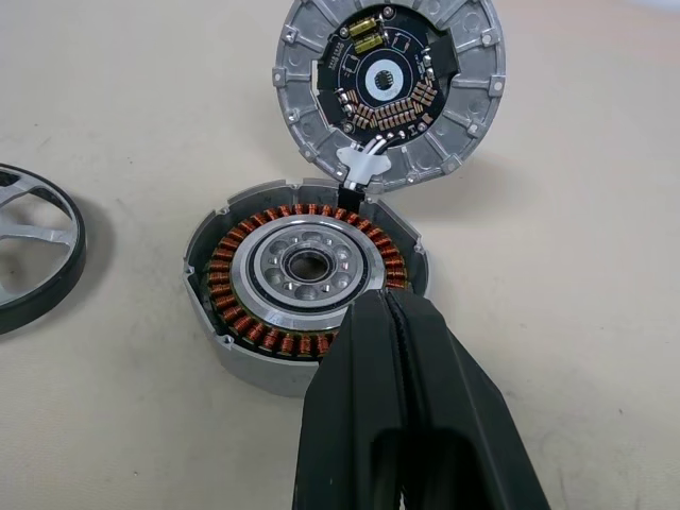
Tell me the distance between the camera and pixel [412, 282].

It's 169 mm away.

Pick the farther one: pixel [307, 73] or pixel [87, 420].

The more distant is pixel [307, 73].

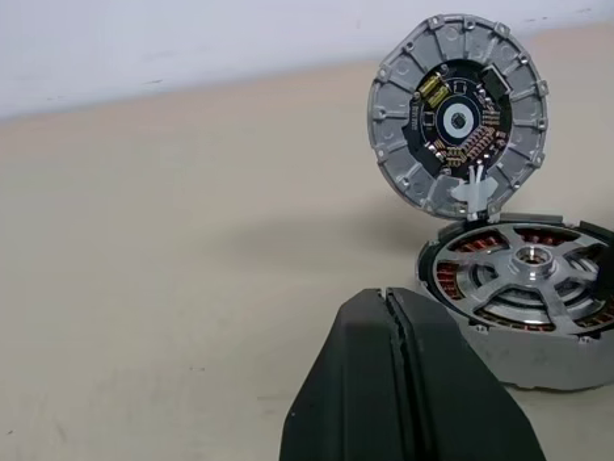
Tell me the distance between the camera and the lid seen at [458, 117].

It's 237 mm away.

Pick the farther one: pixel [406, 130] or the motor housing seen at [538, 319].

The more distant is pixel [406, 130].

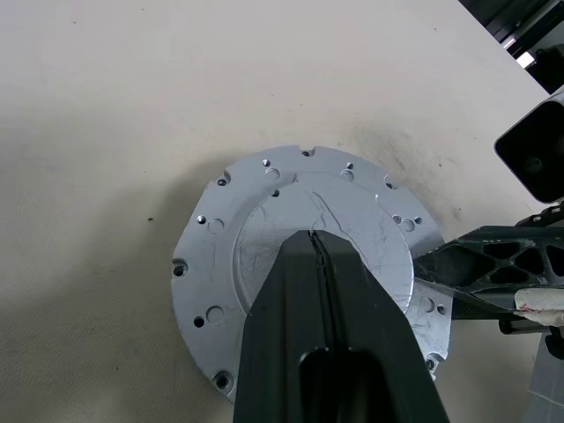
Tell me the distance between the camera and the lid seen at [265, 211].

It's 111 mm away.

Pick the farther one: pixel [293, 295] or pixel [253, 147].

The more distant is pixel [253, 147].

